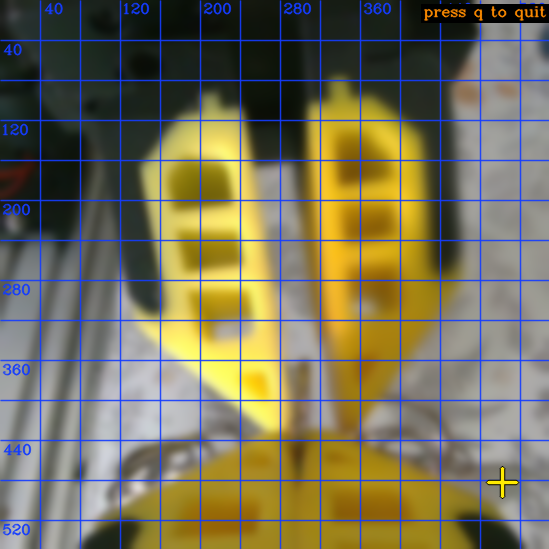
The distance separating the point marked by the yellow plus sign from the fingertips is 23.3 centimeters.
